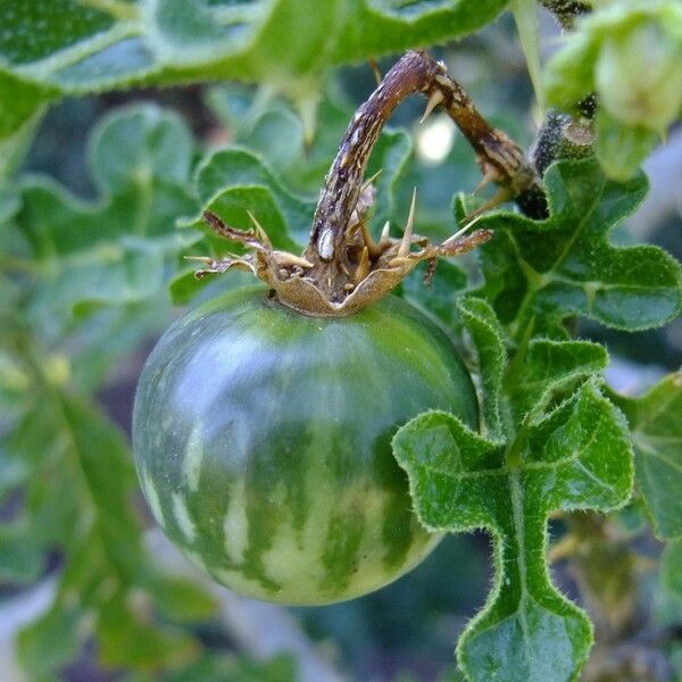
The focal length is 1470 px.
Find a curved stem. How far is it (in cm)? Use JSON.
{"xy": [369, 129], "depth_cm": 12.6}
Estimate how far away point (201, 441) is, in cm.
12.2
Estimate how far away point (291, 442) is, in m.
0.12
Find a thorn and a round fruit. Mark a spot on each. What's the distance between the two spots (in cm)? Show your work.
Thorn: at (408, 227), depth ≈ 13.0 cm
Round fruit: at (290, 441), depth ≈ 12.0 cm
Offset across the image ≈ 2.1 cm
Depth offset = 13.0 − 12.0 = 1.0 cm
Total distance = √(offset across the image² + depth offset²) = √(2.1² + 1.0²) = 2.3 cm
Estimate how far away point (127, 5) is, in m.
0.12
